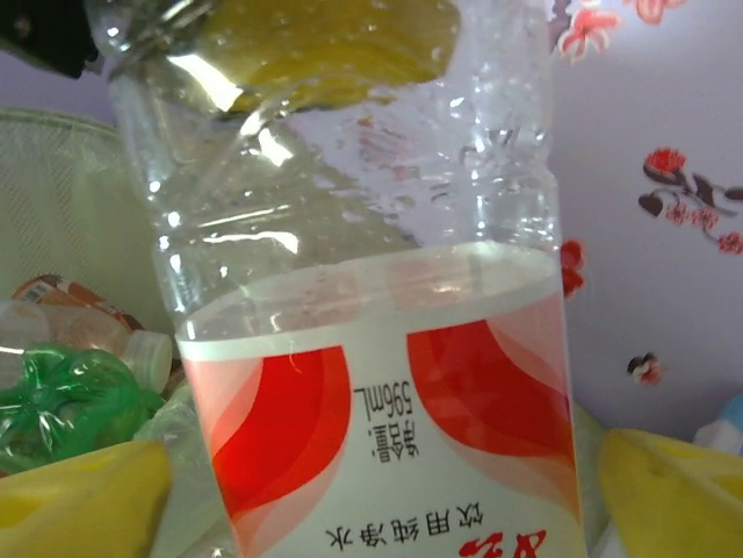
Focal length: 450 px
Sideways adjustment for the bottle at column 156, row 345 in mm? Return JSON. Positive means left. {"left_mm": 143}
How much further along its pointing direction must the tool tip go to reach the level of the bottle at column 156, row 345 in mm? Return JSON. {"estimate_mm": 177}
